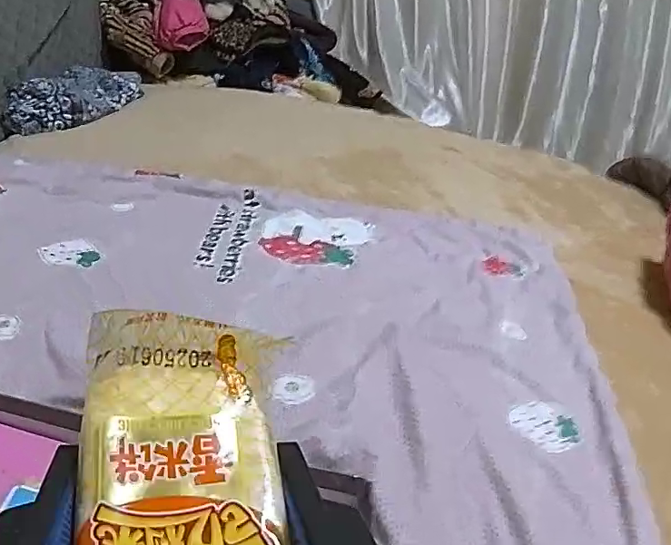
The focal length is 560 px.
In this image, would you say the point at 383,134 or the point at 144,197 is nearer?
the point at 144,197

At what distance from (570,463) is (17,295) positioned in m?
0.547

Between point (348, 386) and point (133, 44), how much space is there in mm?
1383

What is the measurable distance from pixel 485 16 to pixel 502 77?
280mm

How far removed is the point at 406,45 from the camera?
2214 millimetres

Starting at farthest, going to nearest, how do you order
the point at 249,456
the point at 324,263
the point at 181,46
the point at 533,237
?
the point at 181,46 → the point at 533,237 → the point at 324,263 → the point at 249,456

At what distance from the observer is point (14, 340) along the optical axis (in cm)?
43.1

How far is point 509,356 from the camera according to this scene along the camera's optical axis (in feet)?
1.822

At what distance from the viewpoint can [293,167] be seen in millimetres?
978

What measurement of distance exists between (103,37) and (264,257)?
1.235 metres

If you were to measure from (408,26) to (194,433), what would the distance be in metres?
2.366

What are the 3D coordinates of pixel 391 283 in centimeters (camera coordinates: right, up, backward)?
(6.5, -1.2, -64.1)

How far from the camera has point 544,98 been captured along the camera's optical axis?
237.5 cm

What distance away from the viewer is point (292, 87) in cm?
171.0

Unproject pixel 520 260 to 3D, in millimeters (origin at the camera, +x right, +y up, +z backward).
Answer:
(268, 20, -770)

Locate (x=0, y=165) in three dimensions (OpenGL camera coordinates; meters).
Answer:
(-0.521, 0.183, -0.763)

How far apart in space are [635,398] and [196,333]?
1.924 feet

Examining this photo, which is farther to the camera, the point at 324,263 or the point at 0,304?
the point at 324,263

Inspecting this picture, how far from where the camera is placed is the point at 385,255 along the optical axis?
0.705m

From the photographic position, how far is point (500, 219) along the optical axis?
0.934 m

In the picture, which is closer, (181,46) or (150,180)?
(150,180)

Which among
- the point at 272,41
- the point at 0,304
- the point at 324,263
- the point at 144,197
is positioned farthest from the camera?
the point at 272,41

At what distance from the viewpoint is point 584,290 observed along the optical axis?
0.757 meters
